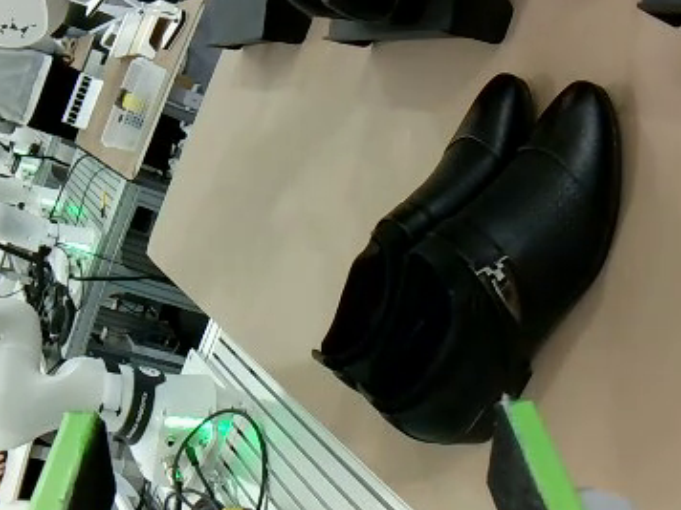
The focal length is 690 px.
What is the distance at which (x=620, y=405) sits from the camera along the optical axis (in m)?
0.403

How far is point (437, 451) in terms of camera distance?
20.31 inches

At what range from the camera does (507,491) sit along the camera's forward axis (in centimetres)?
12.6

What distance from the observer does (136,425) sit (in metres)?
1.023

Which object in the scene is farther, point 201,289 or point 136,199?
point 136,199

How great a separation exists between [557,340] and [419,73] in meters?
0.334

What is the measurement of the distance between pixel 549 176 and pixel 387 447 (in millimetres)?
262

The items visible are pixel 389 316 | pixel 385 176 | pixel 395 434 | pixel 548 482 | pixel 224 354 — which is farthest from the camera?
pixel 224 354

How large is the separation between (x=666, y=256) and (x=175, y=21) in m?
1.985

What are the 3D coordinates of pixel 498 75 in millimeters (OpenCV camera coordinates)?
(128, -143, 534)

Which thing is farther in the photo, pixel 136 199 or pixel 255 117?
pixel 136 199

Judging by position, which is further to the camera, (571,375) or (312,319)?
(312,319)

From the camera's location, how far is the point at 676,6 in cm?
37.8

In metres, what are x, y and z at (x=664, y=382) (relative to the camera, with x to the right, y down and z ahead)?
(0.197, 0.077, 0.383)

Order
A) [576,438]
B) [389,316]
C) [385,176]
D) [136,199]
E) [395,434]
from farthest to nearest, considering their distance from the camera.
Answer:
1. [136,199]
2. [385,176]
3. [395,434]
4. [389,316]
5. [576,438]

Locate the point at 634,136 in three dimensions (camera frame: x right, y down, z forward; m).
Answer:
(0.206, -0.081, 0.450)

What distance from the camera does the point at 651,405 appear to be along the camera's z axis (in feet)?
1.264

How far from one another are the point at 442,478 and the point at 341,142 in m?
0.401

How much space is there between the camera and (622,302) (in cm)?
42.5

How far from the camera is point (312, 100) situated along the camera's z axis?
851mm

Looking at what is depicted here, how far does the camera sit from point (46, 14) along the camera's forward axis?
0.496 m

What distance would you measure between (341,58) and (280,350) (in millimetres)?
360

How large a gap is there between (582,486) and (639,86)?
27.5 cm
